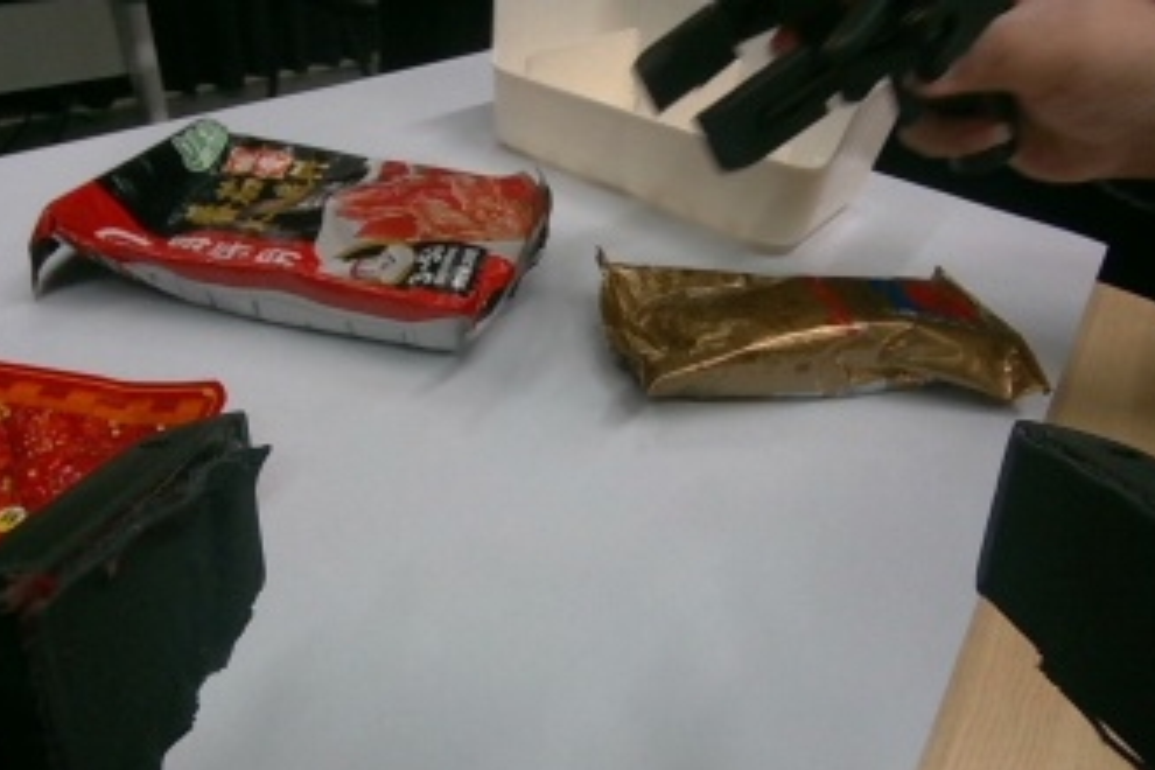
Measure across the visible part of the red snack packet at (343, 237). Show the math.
Physical span ≈ 19.3 cm
Edge pixels: (59, 197), (530, 264)
Span in pixels = √((530 - 59)² + (264 - 197)²) = 476 px
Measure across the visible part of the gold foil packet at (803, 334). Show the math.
Physical span ≈ 18.1 cm
Edge pixels: (603, 324), (1023, 345)
Span in pixels = √((1023 - 603)² + (345 - 324)²) = 421 px
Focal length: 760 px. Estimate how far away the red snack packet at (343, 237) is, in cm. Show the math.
Distance from the camera = focal length × physical span / span in pixels = 760 × 19.3 / 476 = 30.8 cm
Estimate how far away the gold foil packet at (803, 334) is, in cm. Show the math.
Distance from the camera = focal length × physical span / span in pixels = 760 × 18.1 / 421 = 32.7 cm
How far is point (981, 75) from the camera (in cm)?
27.3
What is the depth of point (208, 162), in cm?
38.4
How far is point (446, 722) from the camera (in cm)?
19.0
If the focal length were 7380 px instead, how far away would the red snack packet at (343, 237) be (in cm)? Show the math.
Distance from the camera = focal length × physical span / span in pixels = 7380 × 19.3 / 476 = 299.2 cm
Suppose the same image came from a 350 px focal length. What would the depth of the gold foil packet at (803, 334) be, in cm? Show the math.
Distance from the camera = focal length × physical span / span in pixels = 350 × 18.1 / 421 = 15.0 cm
